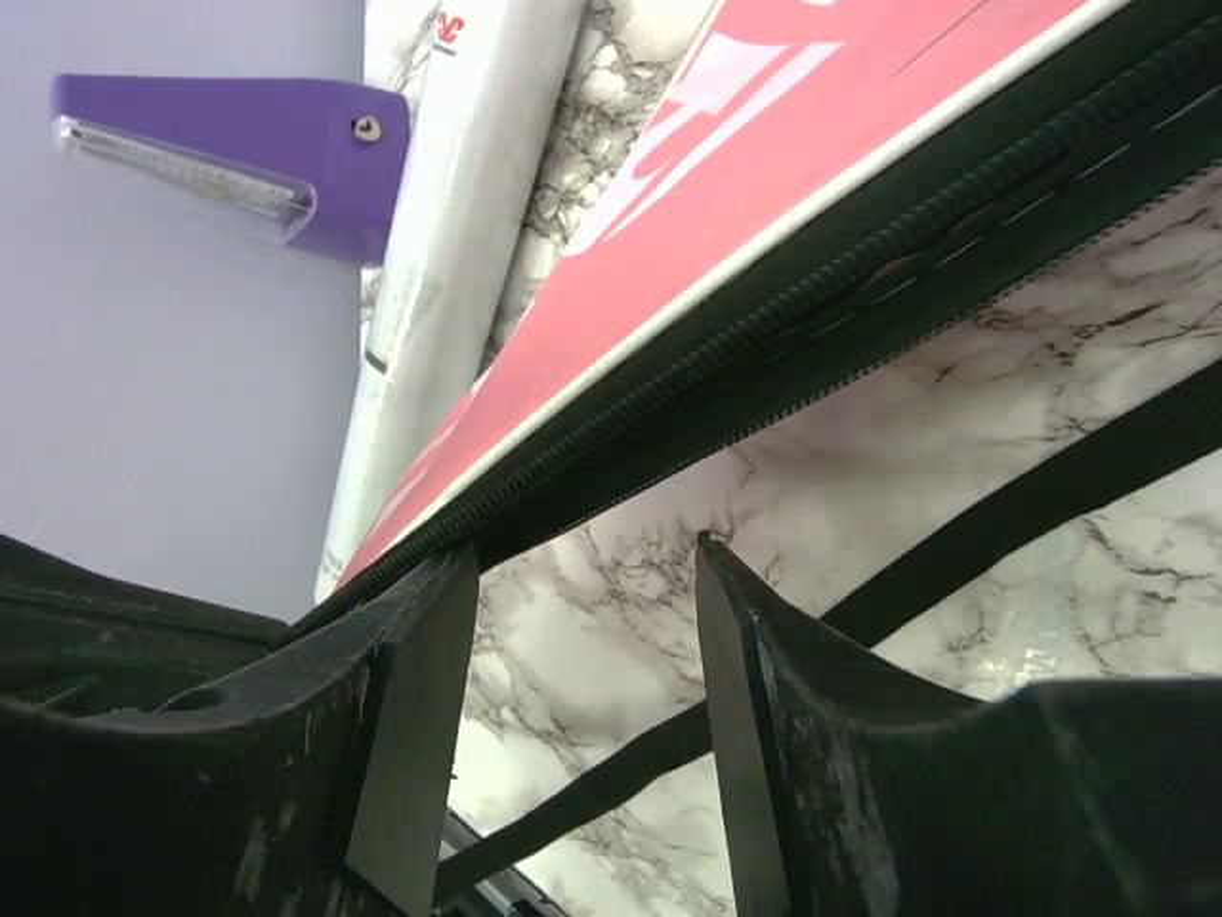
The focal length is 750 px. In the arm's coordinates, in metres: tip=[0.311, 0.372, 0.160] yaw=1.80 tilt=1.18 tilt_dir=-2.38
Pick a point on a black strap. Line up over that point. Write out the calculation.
Black strap: pixel (993, 512)
Spot straight below the gripper: (941, 535)
Offset right in the picture ≈ 0.016 m
Offset up in the picture ≈ 0.008 m
Picture right, in the arm's axes = (cos(yaw), sin(yaw)) = (cos(1.80), sin(1.80)) = (-0.227, 0.974)
Picture up, in the arm's axes = (-sin(yaw), cos(yaw)) = (-0.974, -0.227)
Move = offset right × picture right + offset up × picture up = 0.016 × (-0.227, 0.974) + 0.008 × (-0.974, -0.227) = (-0.011, 0.014) m
New position = tip + move = (0.311, 0.372) + (-0.011, 0.014) = (0.300, 0.386) m
Length of the move = √((-0.011)² + 0.014²) = 0.018 m
Lined up before moving (within 0.02 m)? 0.018 < 0.02, so yes
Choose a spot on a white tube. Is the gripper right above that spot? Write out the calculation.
White tube: pixel (461, 230)
Spot straight below the gripper: (941, 535)
Offset right in the picture ≈ -0.220 m
Offset up in the picture ≈ 0.151 m
Picture right, in the arm's axes = (cos(yaw), sin(yaw)) = (cos(1.80), sin(1.80)) = (-0.227, 0.974)
Picture up, in the arm's axes = (-sin(yaw), cos(yaw)) = (-0.974, -0.227)
Move = offset right × picture right + offset up × picture up = -0.220 × (-0.227, 0.974) + 0.151 × (-0.974, -0.227) = (-0.097, -0.249) m
New position = tip + move = (0.311, 0.372) + (-0.097, -0.249) = (0.214, 0.123) m
Length of the move = √((-0.097)² + (-0.249)²) = 0.267 m
Lined up (within 0.02 m)? 0.267 ≥ 0.02, so no
